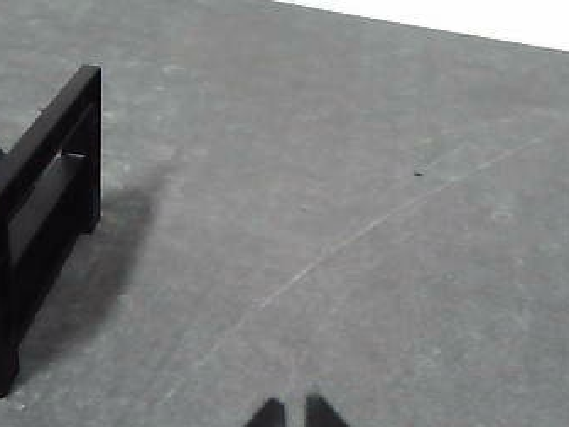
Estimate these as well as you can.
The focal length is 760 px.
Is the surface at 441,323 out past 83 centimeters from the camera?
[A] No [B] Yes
A

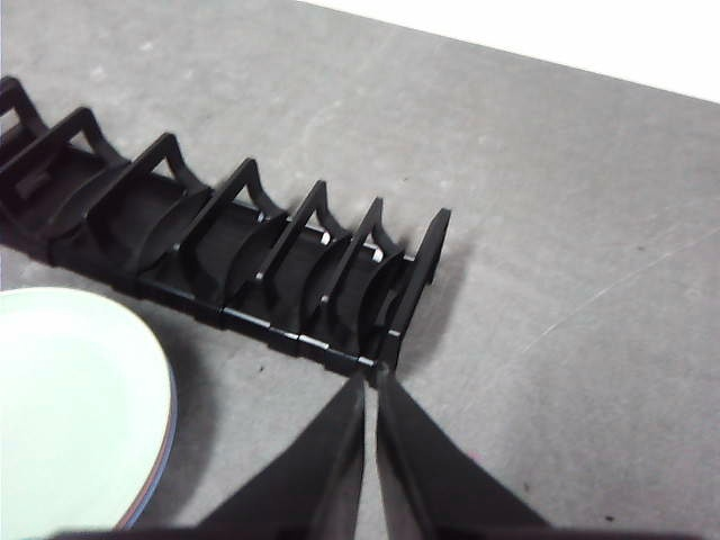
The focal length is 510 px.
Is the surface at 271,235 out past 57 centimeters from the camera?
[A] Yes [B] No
B

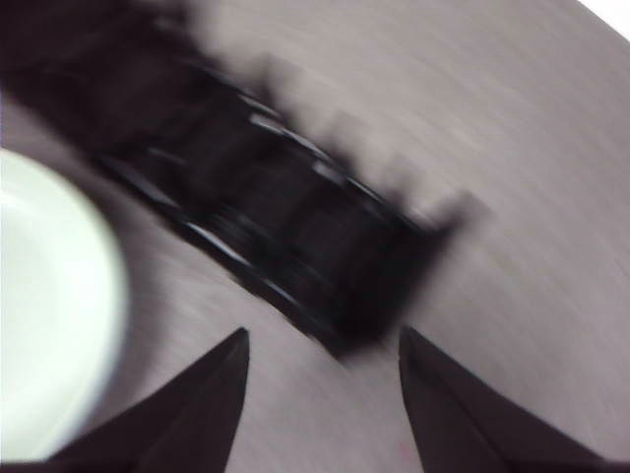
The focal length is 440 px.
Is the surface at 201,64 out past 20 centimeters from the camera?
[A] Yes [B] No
A

